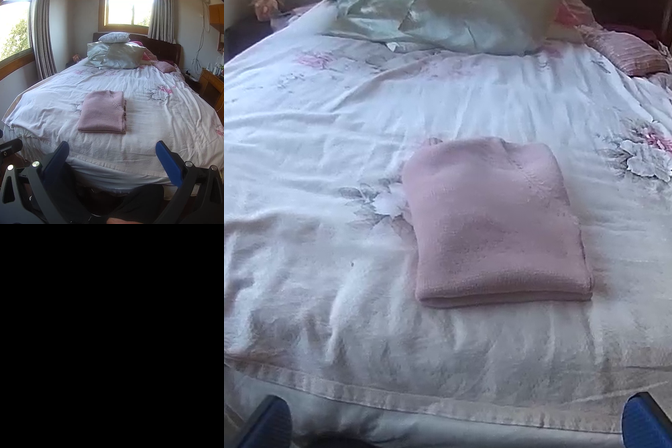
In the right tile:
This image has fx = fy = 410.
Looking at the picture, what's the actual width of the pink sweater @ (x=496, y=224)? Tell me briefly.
About 8.3 inches.

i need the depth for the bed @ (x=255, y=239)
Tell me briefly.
Roughly 17.9 inches from the viewpoint.

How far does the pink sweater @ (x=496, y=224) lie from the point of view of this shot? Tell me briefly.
19.1 inches or so.

